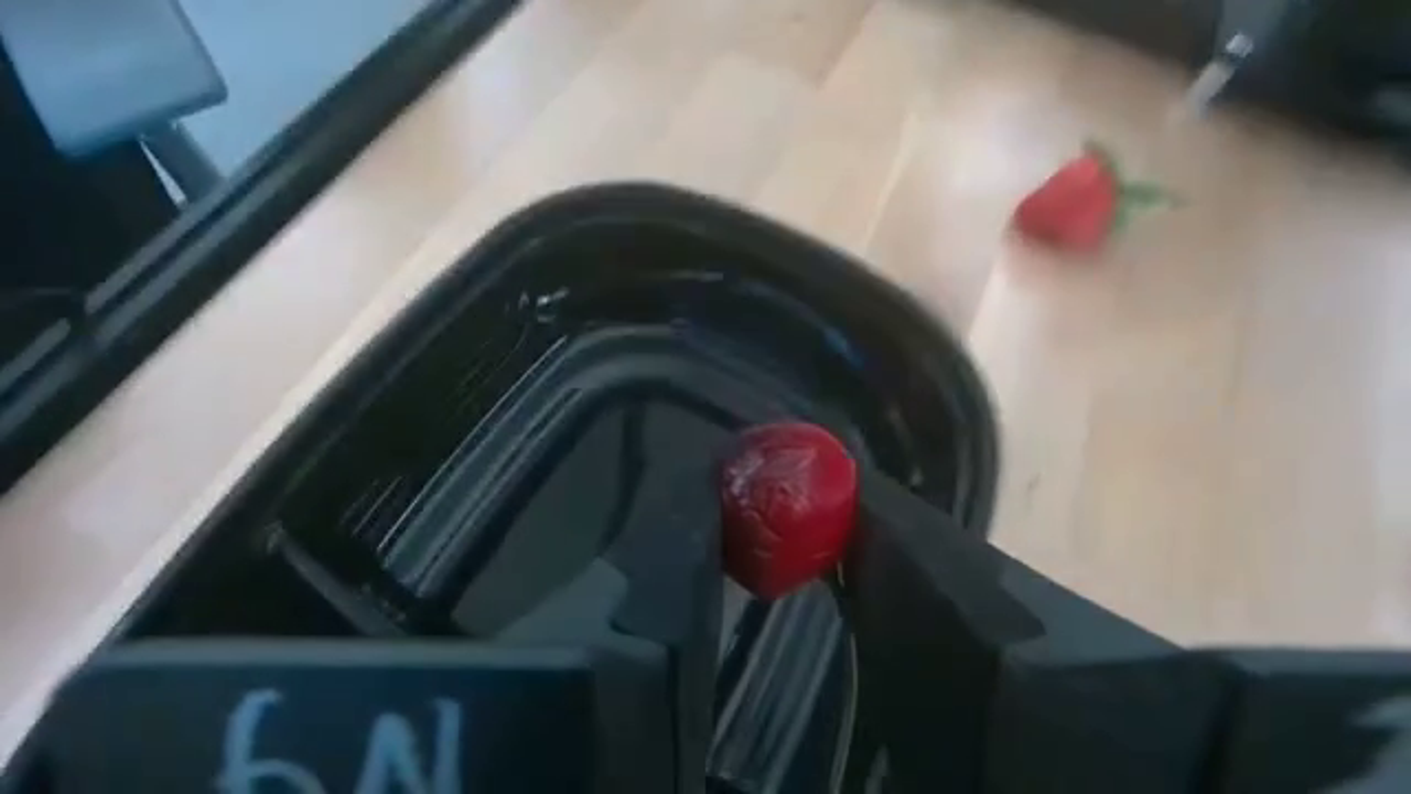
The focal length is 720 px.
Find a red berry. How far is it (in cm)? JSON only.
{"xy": [785, 470], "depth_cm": 8.8}
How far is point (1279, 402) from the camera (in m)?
0.255
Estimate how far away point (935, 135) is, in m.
0.306
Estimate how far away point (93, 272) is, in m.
0.234
